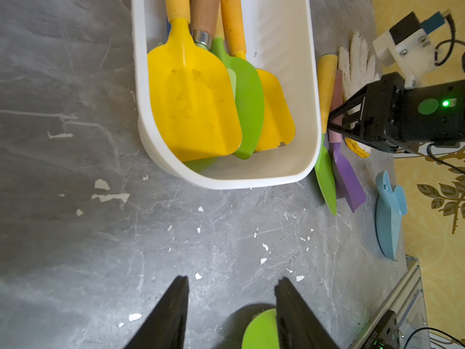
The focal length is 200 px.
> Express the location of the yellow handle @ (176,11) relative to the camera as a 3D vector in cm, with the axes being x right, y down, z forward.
(-3.8, -11.3, 14.8)
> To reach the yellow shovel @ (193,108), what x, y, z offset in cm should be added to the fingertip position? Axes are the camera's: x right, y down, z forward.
(-2.7, -10.1, 6.8)
